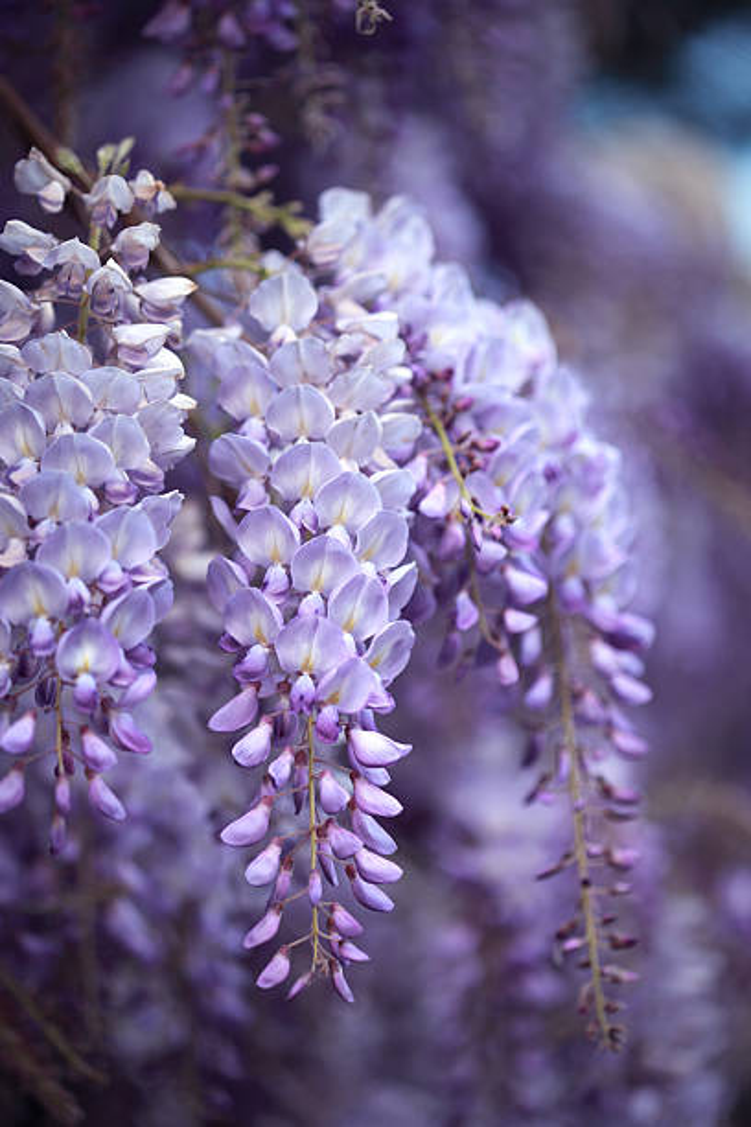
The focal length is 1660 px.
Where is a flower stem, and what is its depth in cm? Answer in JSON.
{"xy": [578, 831], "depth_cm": 46.7}
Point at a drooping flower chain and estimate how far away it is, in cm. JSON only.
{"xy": [514, 536], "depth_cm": 45.9}
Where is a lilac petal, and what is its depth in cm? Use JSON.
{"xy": [311, 645], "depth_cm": 40.0}
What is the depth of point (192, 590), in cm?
54.8
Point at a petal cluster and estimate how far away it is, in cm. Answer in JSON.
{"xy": [315, 603], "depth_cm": 40.5}
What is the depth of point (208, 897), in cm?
60.4
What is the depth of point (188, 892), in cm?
61.3
